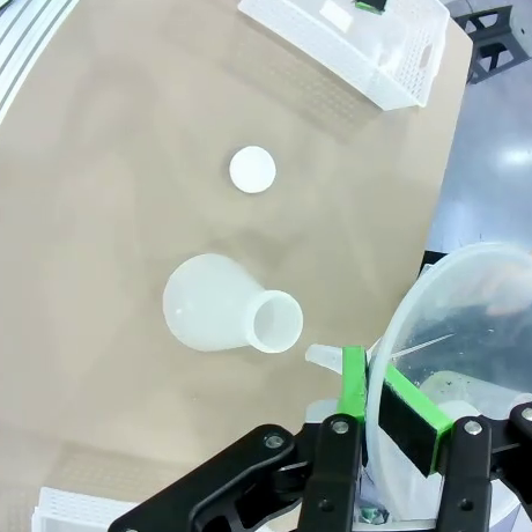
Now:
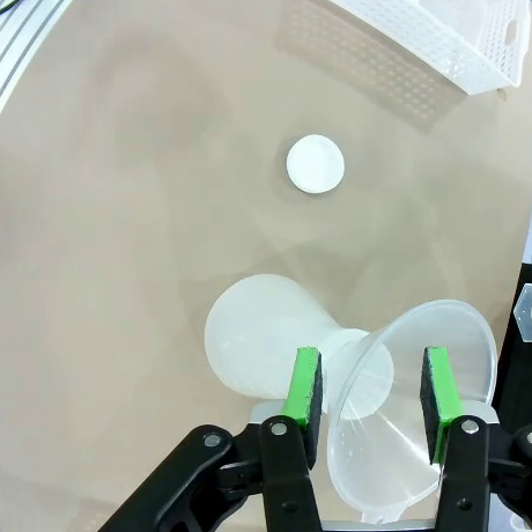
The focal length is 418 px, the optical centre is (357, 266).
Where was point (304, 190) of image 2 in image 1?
[243, 190]
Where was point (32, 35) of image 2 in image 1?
[28, 53]
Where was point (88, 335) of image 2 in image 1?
[74, 303]
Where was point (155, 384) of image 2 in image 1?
[126, 342]
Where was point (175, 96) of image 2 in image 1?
[144, 112]
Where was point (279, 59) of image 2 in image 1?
[227, 82]
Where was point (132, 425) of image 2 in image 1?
[107, 375]
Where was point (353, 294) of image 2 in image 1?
[279, 272]
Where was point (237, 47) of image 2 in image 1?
[194, 72]
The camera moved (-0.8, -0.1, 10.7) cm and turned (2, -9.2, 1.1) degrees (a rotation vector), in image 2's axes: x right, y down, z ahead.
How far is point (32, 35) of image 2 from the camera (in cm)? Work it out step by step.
Match in image 1: (28, 53)
Lens distortion: too large to triangulate
Depth: about 24.3 cm
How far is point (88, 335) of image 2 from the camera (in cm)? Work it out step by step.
Match in image 1: (74, 303)
Lens distortion: too large to triangulate
Depth: about 27.9 cm
